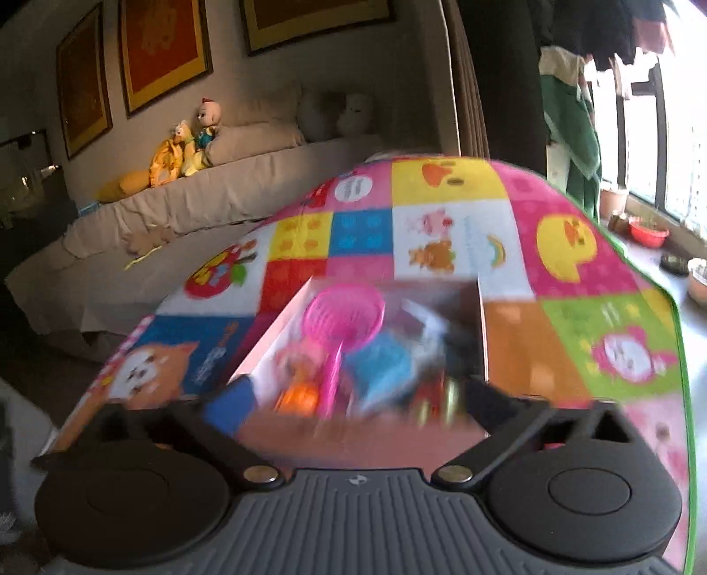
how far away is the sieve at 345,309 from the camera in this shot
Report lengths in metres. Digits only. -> 0.350
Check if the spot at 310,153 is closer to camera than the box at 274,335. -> No
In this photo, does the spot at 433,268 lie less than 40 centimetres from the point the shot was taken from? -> No
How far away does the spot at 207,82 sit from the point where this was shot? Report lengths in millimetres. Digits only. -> 1283
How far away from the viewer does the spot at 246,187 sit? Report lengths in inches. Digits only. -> 50.7
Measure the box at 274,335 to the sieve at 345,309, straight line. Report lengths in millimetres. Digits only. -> 81
